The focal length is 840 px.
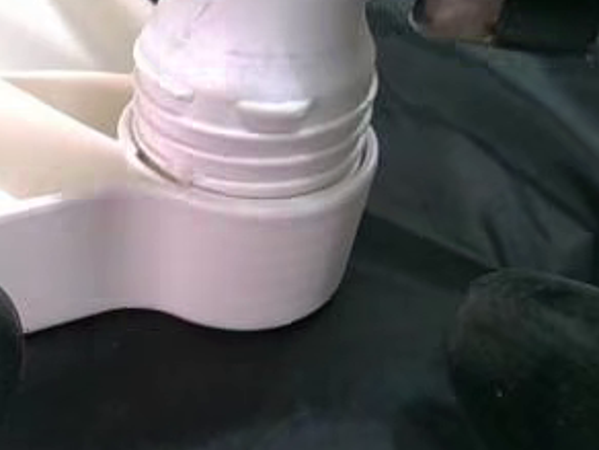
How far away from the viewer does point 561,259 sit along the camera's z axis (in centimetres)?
23.7

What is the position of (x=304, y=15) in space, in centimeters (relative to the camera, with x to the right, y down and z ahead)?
(0.1, -3.5, 14.6)

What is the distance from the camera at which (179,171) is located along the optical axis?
162 millimetres

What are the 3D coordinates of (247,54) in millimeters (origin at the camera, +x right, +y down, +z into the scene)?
(-9, -29, 148)

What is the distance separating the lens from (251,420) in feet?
0.567

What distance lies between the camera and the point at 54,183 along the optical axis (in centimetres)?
16.6

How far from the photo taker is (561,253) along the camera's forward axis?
0.239 metres

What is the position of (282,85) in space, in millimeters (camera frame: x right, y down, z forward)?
(-3, -24, 151)

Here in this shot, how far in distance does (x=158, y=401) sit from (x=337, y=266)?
0.051 m

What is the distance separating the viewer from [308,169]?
0.165 metres

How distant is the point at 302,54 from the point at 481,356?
73mm

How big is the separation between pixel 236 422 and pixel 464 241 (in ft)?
0.301

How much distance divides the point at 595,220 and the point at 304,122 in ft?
0.429

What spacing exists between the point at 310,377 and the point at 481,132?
0.122 meters

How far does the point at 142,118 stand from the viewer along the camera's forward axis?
16.1 centimetres

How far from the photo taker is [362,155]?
18.5cm

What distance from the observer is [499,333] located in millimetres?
93
